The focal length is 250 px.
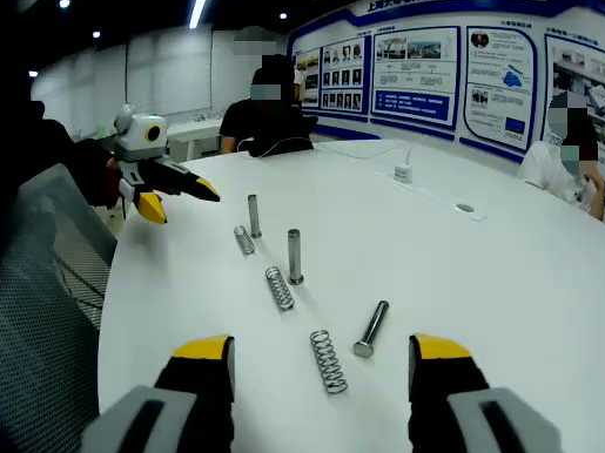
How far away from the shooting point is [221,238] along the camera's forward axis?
12.91 inches

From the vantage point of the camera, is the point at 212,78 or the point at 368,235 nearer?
the point at 368,235

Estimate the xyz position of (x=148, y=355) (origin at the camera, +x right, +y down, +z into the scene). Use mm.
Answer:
(-133, 109, 160)

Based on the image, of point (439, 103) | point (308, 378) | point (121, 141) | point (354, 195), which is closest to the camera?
point (308, 378)

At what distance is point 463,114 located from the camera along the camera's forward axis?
67.22 inches

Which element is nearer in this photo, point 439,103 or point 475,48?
point 475,48

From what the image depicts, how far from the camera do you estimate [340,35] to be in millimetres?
2762

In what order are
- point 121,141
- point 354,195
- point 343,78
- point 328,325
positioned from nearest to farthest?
point 328,325 < point 121,141 < point 354,195 < point 343,78

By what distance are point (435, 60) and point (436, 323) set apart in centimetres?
254.3

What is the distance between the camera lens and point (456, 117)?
1786 millimetres

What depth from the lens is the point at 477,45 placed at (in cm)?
127.9

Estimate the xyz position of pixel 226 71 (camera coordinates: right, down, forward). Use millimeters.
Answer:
(-1495, -2895, 3831)

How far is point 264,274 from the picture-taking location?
0.861ft

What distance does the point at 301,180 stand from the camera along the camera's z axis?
1.783ft

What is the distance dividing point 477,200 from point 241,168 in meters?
0.597

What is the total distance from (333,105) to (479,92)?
228.0 cm

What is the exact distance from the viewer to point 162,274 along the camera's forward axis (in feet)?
0.840

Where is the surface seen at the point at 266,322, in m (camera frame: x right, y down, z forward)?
(-0.033, 0.084, 0.204)

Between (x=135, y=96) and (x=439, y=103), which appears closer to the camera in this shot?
(x=439, y=103)

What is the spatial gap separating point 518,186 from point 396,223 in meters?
0.634

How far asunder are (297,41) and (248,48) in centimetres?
96.5

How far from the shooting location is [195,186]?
0.319 metres

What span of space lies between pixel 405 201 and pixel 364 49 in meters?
3.026
